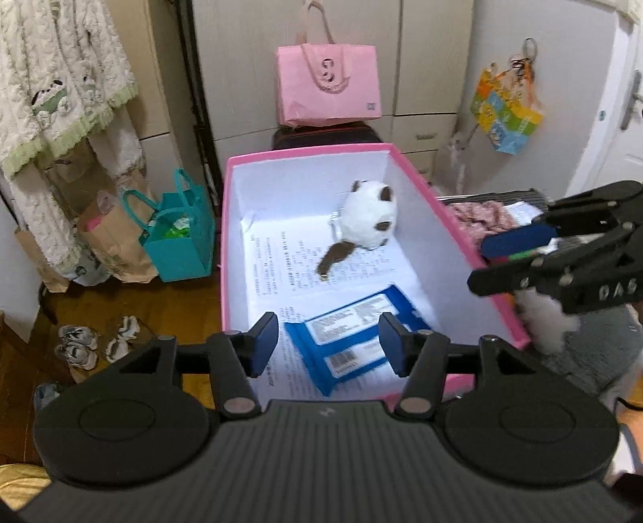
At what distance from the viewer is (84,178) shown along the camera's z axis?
909 millimetres

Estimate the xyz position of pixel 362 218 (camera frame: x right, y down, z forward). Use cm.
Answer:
(4.2, -3.5, 34.7)

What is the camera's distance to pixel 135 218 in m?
0.846

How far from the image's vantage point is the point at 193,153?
1.165m

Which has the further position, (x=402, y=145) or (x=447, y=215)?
(x=402, y=145)

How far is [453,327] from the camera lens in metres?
0.272

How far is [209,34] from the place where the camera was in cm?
70.1

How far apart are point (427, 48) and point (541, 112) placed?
0.498 metres

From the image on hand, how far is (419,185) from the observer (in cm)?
30.7

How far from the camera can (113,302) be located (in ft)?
3.484

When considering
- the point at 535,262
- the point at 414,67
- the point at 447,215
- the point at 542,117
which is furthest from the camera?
the point at 414,67

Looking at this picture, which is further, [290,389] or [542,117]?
[542,117]

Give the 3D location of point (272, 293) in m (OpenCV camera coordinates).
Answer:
(-0.060, 0.050, 0.331)

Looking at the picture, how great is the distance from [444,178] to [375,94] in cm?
62.3

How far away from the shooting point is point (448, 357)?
93 mm

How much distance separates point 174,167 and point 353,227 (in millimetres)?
1024

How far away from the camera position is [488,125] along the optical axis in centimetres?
88.8

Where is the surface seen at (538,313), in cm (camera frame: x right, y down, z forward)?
(24.3, 7.3, 27.4)

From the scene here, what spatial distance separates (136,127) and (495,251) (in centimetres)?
120.2

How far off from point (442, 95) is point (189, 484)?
1371 millimetres

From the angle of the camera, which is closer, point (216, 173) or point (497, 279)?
point (497, 279)

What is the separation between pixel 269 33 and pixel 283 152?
0.714m

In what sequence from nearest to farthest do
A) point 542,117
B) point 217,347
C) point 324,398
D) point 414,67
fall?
point 217,347 < point 324,398 < point 542,117 < point 414,67
